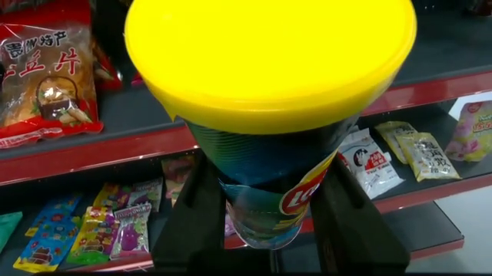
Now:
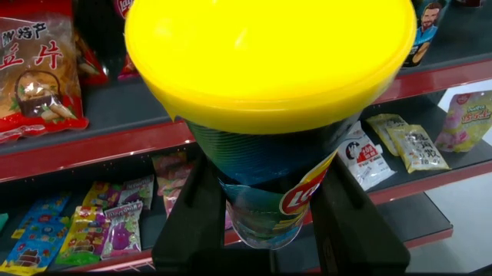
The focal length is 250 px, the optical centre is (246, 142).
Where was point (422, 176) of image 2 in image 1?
[431, 185]
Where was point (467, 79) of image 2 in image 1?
[480, 88]
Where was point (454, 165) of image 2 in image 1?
[465, 174]
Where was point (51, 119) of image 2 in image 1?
[69, 123]
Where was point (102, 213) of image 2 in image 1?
[112, 214]
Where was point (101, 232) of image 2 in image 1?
[110, 233]
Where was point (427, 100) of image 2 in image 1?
[438, 109]
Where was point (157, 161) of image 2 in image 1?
[167, 164]
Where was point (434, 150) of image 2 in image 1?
[444, 159]
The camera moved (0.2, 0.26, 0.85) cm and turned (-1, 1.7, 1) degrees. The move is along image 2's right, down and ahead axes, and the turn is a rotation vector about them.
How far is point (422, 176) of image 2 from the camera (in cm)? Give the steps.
Same point in image 1: (431, 185)
Lens distortion: small
Without the rotation = (431, 185) rotated by (1, -1.7, -1) degrees = (420, 177)
Parallax in x = 420 - 422 = -2 px, too small to triangulate
Depth ≈ 76.5 cm
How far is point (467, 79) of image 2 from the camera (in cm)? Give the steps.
Same point in image 1: (480, 88)
Lens distortion: small
Without the rotation = (480, 88) rotated by (1, -1.7, -1) degrees = (466, 81)
Parallax in y = 81 - 79 = 2 px, too small to triangulate
Depth ≈ 44.6 cm
